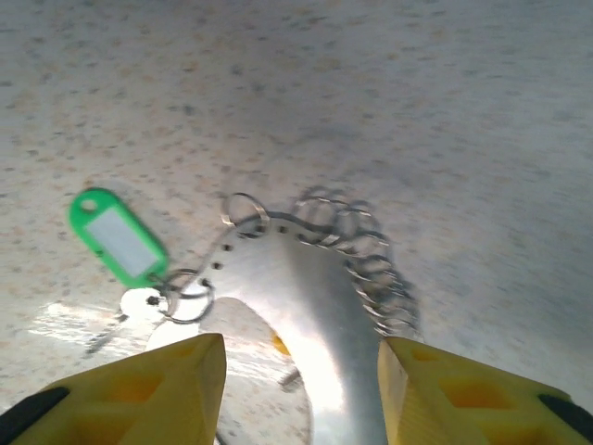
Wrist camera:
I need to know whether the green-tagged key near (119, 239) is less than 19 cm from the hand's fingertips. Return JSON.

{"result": true}

